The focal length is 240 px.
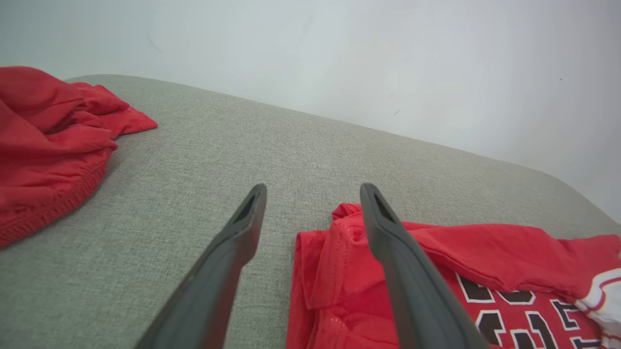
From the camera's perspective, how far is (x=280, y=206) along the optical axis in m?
0.197

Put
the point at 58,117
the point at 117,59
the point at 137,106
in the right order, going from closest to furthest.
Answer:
the point at 58,117, the point at 137,106, the point at 117,59

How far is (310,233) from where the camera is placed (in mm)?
174

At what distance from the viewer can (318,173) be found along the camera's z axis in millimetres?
245

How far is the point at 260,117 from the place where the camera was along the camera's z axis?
1.068ft

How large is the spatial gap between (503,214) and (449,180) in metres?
0.072

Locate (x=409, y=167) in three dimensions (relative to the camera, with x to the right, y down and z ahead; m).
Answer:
(0.131, 0.001, 0.308)

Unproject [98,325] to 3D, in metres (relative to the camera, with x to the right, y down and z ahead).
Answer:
(-0.108, 0.082, 0.114)

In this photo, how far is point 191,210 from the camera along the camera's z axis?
17.5cm

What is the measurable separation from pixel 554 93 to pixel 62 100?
904 millimetres

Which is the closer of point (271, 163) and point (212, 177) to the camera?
point (212, 177)

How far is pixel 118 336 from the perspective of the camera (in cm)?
11.3

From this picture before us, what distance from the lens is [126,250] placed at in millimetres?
142

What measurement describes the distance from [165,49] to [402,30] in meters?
0.480

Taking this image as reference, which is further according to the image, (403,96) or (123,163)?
(403,96)

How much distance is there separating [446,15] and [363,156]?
39.3 cm

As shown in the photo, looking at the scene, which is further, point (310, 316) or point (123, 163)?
point (123, 163)

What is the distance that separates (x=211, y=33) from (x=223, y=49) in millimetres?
35

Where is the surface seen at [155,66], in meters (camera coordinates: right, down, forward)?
(-0.321, -0.209, 0.483)

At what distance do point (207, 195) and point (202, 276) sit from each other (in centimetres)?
13.6

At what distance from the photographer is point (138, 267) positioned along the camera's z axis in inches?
5.43

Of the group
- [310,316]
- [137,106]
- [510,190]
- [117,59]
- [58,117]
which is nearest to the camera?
[310,316]

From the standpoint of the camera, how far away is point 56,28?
429mm
